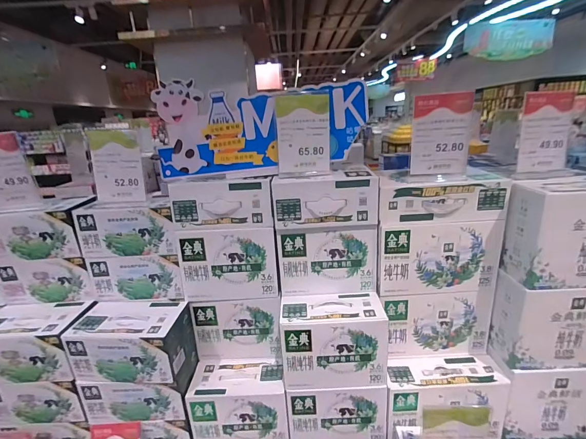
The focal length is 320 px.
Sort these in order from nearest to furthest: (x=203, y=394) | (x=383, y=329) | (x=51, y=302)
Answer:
1. (x=383, y=329)
2. (x=203, y=394)
3. (x=51, y=302)

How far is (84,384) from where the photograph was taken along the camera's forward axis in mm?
938

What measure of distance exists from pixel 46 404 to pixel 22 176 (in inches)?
29.20

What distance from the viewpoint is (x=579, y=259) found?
2.594 ft

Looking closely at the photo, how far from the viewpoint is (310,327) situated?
845 mm

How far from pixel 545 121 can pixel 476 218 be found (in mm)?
322

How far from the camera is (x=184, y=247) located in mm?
947

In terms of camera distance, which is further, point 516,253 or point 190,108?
point 190,108

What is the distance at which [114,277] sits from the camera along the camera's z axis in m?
1.04

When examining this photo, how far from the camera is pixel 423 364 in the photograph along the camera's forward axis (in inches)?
39.56

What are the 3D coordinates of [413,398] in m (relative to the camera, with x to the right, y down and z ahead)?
(0.353, 0.523, 0.924)

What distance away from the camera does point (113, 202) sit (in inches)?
39.81

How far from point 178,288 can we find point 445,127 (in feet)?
3.04

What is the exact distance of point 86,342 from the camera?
2.910 ft

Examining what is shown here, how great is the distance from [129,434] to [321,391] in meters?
0.60

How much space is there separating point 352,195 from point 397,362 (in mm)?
570

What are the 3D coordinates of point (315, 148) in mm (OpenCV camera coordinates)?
(64, -202, 905)

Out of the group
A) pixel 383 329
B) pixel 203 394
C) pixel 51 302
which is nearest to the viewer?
pixel 383 329

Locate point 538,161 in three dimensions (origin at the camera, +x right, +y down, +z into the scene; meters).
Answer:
(0.694, -0.165, 0.898)

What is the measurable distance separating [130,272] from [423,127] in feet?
3.23

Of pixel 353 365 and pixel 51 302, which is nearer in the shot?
pixel 353 365

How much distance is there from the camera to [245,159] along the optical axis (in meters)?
0.99

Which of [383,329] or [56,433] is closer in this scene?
[383,329]
